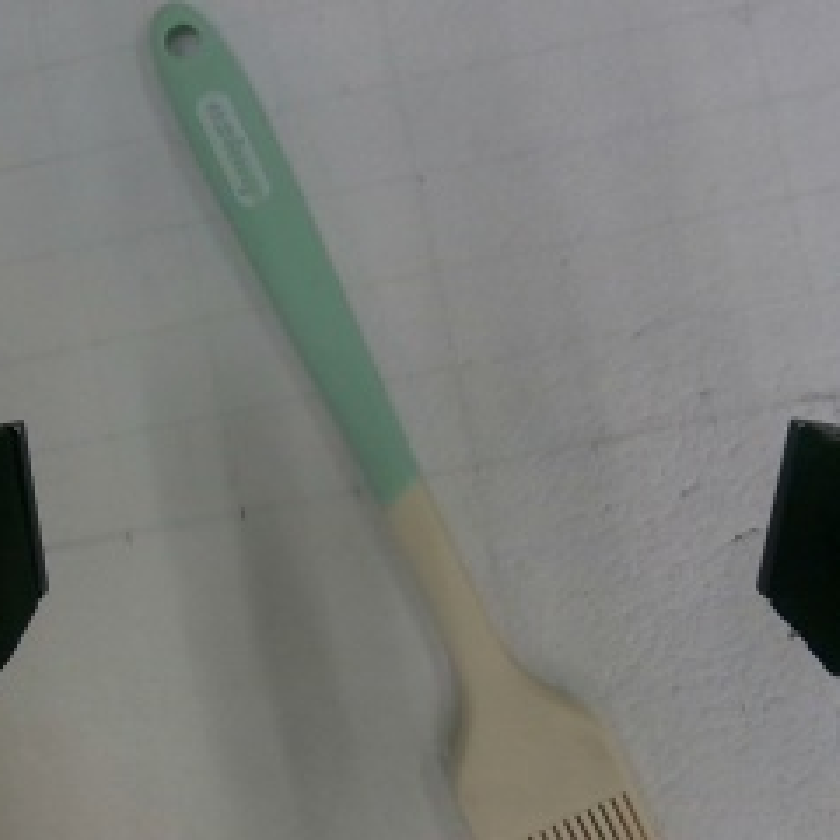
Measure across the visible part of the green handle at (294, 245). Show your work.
True size: about 1.3 cm
Edges: (258, 264), (317, 234)
Apparent size = sqrt((317 - 258)^2 + (264 - 234)^2) = 66 px
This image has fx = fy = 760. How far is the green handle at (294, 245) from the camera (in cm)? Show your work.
Distance from the camera = focal length * true size / apparent size = 760 * 1.3 / 66 = 15.0 cm
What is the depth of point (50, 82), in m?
0.157
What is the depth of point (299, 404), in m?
0.154
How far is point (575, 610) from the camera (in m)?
0.151
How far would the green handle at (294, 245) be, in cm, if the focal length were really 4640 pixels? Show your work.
Distance from the camera = focal length * true size / apparent size = 4640 * 1.3 / 66 = 91.4 cm
